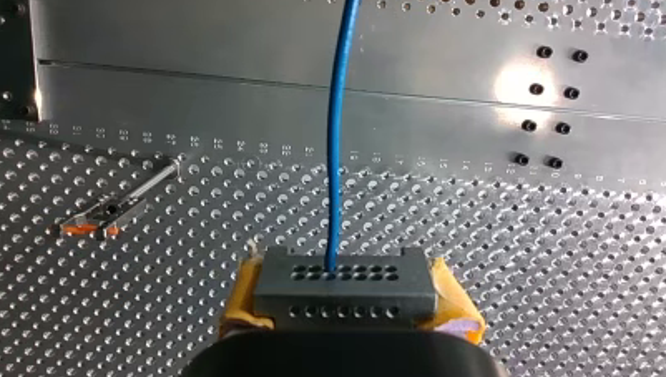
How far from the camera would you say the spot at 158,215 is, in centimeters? 45.6
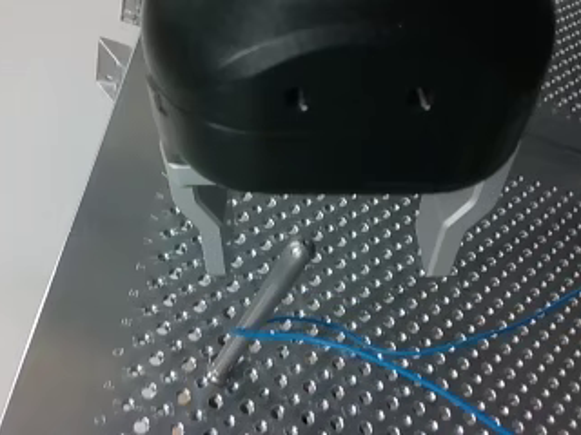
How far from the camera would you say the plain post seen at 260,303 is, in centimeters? 26.0
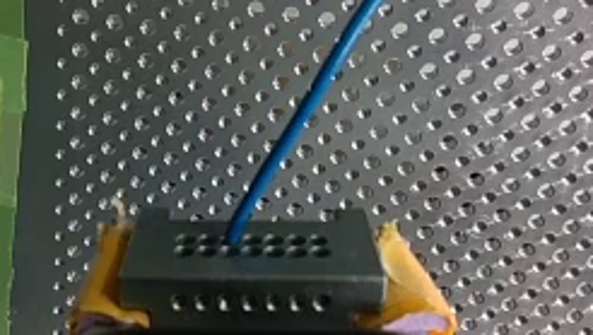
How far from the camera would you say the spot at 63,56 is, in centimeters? 41.8
